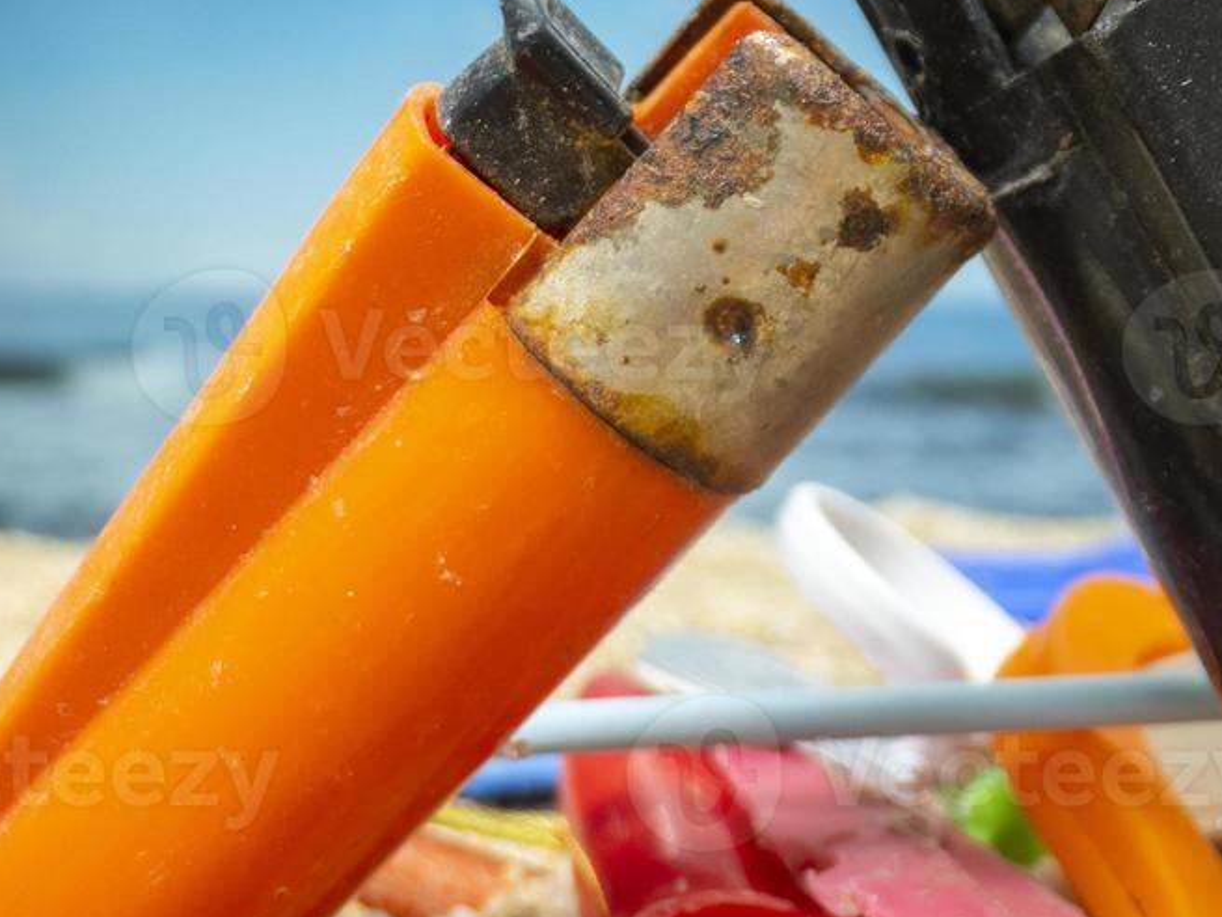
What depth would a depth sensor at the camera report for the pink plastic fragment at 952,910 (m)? About 0.124 meters.
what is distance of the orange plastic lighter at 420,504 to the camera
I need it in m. About 0.106 meters.
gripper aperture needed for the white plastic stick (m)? About 0.003 meters.
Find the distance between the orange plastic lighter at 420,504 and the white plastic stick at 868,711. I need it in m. About 0.041 meters.
